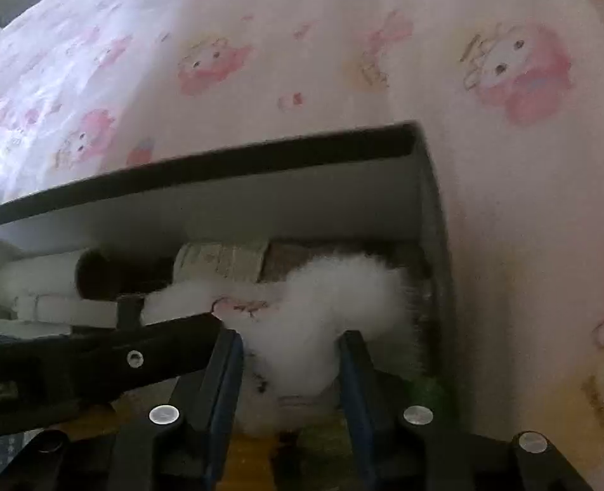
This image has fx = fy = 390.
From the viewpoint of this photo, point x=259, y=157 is 15.5 cm away.
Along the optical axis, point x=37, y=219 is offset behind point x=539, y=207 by 5.5 cm.
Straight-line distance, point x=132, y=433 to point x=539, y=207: 16.3 cm.
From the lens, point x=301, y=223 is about 18.8 cm away.
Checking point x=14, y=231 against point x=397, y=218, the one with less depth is point x=397, y=218.
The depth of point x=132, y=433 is 6.9 cm.
